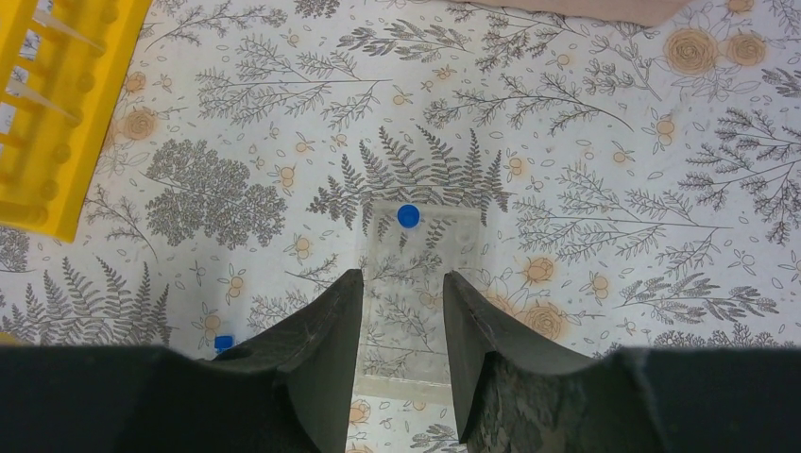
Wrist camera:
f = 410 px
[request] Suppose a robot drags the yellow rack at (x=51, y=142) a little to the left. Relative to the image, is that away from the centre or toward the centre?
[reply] away from the centre
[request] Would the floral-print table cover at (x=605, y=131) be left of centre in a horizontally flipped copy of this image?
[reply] yes
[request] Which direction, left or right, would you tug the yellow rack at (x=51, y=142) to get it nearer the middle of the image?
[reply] right
